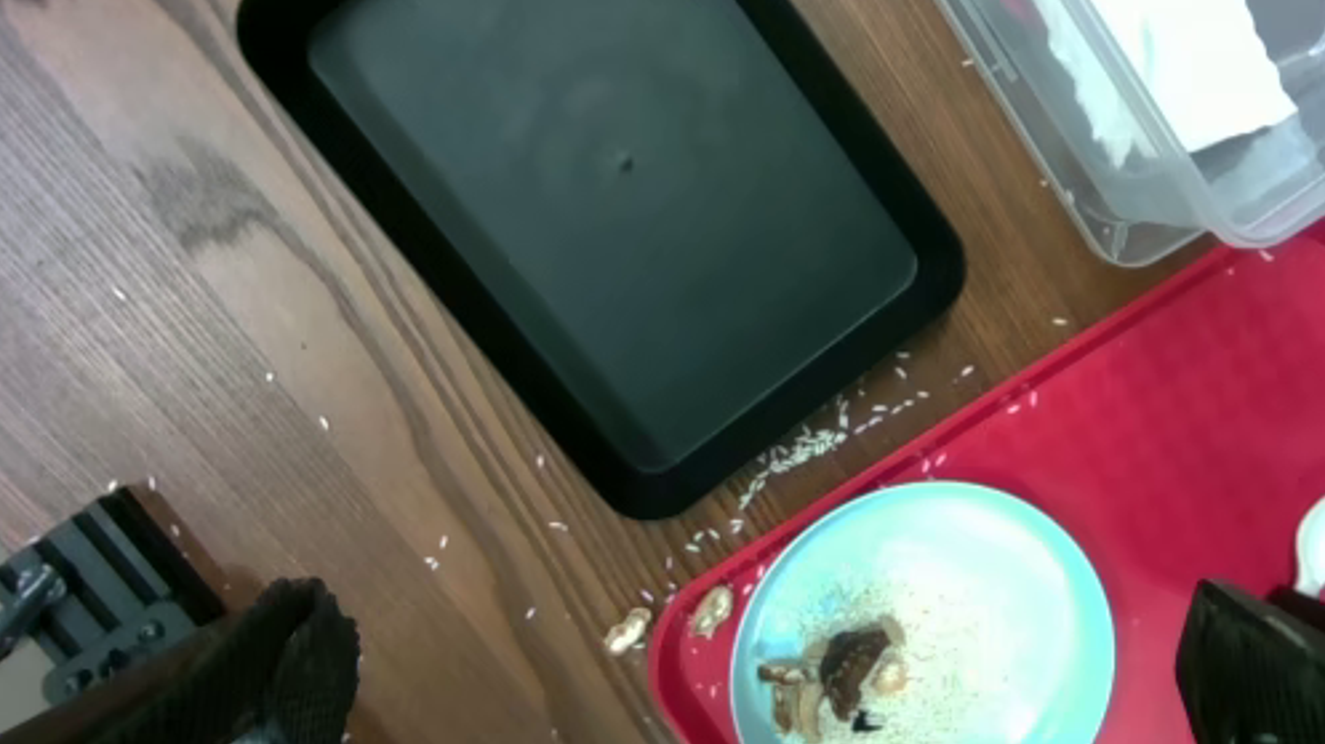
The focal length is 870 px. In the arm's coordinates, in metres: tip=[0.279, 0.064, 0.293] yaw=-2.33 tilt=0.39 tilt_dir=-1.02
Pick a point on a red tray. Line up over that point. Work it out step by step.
Red tray: at (1254, 393)
Going straight down, the gripper lands at: (693, 338)
Gap right in the image: about 0.280 m
Gap up in the image: about -0.028 m
Image right, in the arm's axes = (cos(yaw), sin(yaw)) = (cos(-2.33), sin(-2.33)) = (-0.688, -0.725)
Image up, in the arm's axes = (-sin(yaw), cos(yaw)) = (0.725, -0.688)
Move = gap right * image right + gap up * image up = 0.280 * (-0.688, -0.725) + (-0.028) * (0.725, -0.688) = (-0.213, -0.184) m
New position = tip + move = (0.279, 0.064) + (-0.213, -0.184) = (0.066, -0.120) m
Length of the move = sqrt((-0.213)^2 + (-0.184)^2) = 0.281 m
Lined up to begin with (within 0.02 m)? 0.281 >= 0.02, so no
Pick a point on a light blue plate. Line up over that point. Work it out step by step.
Light blue plate: at (993, 540)
Going straight down, the gripper lands at: (693, 338)
Gap right in the image: about 0.146 m
Gap up in the image: about -0.099 m
Image right, in the arm's axes = (cos(yaw), sin(yaw)) = (cos(-2.33), sin(-2.33)) = (-0.688, -0.725)
Image up, in the arm's axes = (-sin(yaw), cos(yaw)) = (0.725, -0.688)
Move = gap right * image right + gap up * image up = 0.146 * (-0.688, -0.725) + (-0.099) * (0.725, -0.688) = (-0.172, -0.038) m
New position = tip + move = (0.279, 0.064) + (-0.172, -0.038) = (0.107, 0.026) m
Length of the move = sqrt((-0.172)^2 + (-0.038)^2) = 0.176 m
Lined up to begin with (within 0.02 m)? 0.176 >= 0.02, so no
